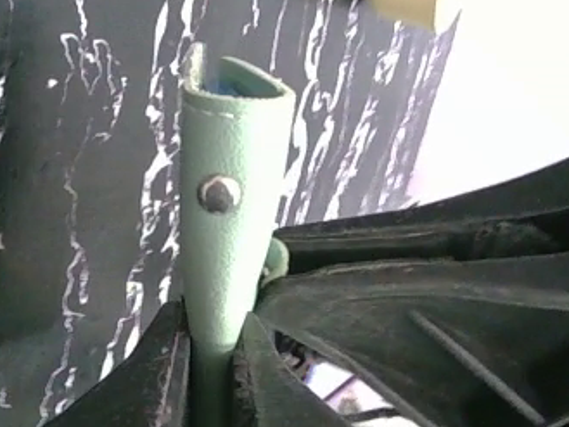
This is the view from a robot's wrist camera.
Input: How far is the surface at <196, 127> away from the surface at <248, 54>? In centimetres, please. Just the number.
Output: 16.5
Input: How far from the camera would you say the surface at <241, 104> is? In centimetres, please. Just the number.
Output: 10.5
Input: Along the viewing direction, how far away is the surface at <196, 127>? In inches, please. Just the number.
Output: 4.3
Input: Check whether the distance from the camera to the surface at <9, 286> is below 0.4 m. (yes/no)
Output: Yes
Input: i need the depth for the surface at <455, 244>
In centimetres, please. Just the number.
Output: 17.0
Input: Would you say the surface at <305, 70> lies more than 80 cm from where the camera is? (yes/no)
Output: No
